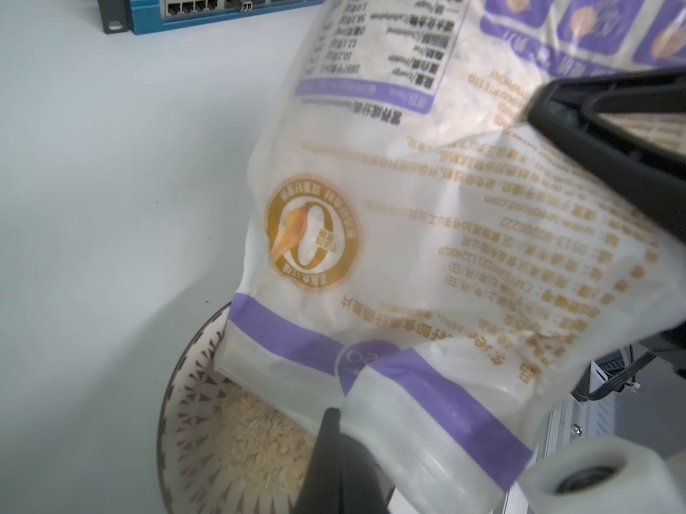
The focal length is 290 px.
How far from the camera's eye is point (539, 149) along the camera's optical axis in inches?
3.67

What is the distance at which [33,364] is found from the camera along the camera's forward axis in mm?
138

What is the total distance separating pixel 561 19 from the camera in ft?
0.325

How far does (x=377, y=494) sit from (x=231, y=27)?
0.387m

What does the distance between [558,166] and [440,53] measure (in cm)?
5.1

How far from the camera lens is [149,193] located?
194mm

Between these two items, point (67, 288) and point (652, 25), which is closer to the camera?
point (652, 25)

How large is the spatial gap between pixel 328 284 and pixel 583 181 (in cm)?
8.8

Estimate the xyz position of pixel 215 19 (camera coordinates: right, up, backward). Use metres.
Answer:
(-0.131, 0.229, -0.292)

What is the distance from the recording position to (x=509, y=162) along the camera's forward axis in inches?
3.62

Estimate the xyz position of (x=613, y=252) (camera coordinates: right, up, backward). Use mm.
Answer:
(73, 1, -80)

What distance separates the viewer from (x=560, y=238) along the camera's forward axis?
84mm

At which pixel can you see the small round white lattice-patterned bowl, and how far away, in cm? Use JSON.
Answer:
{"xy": [190, 401], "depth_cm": 12.3}

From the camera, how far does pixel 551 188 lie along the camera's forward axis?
0.087 metres

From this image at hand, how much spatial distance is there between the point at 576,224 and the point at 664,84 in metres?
0.049

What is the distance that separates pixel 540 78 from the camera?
0.099 meters

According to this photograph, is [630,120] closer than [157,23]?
Yes

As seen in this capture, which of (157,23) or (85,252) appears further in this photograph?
(157,23)
